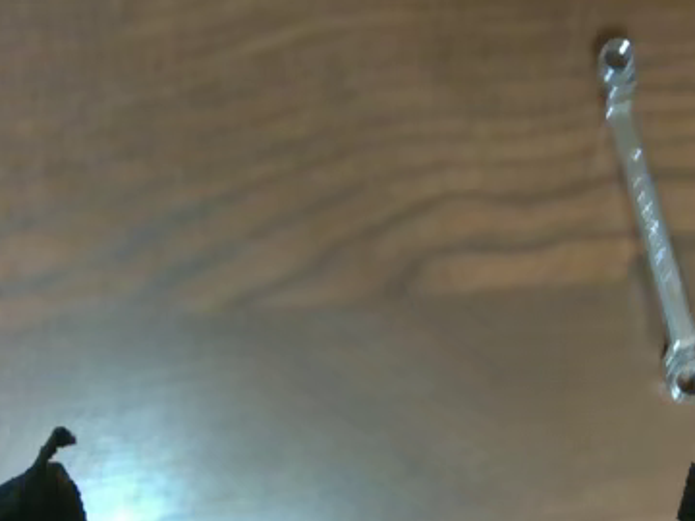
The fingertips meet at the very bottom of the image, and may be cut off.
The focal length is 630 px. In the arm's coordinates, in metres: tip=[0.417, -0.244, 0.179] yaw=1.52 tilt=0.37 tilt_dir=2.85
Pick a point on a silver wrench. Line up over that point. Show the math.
Silver wrench: at (686, 375)
Spot straight below the gripper: (338, 335)
Offset right in the image ~ 0.161 m
Offset up in the image ~ -0.019 m
Image right, in the arm's axes = (cos(yaw), sin(yaw)) = (cos(1.52), sin(1.52)) = (0.051, 0.999)
Image up, in the arm's axes = (-sin(yaw), cos(yaw)) = (-0.999, 0.051)
Move = offset right * image right + offset up * image up = 0.161 * (0.051, 0.999) + (-0.019) * (-0.999, 0.051) = (0.027, 0.160) m
New position = tip + move = (0.417, -0.244) + (0.027, 0.160) = (0.444, -0.084) m
Distance to move = sqrt(0.027**2 + 0.160**2) = 0.162 m
Lined up to begin with (within 0.02 m)? 0.162 >= 0.02, so no
